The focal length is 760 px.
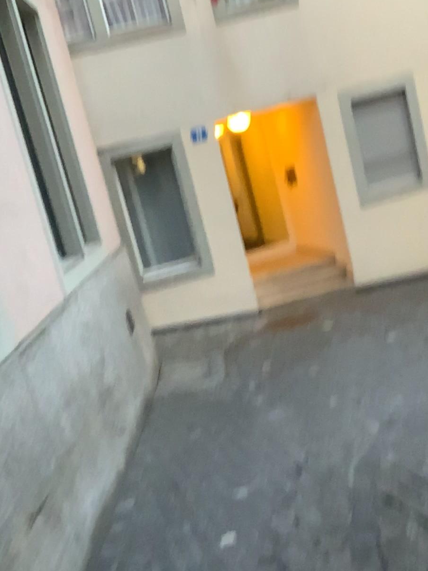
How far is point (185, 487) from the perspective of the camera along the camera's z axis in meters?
4.80

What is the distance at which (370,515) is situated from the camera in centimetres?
379

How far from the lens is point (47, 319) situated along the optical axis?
4171 millimetres

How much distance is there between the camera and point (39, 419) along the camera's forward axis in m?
3.60

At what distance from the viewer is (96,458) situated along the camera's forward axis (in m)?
4.60

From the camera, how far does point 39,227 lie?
189 inches

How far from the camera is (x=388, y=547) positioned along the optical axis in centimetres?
338
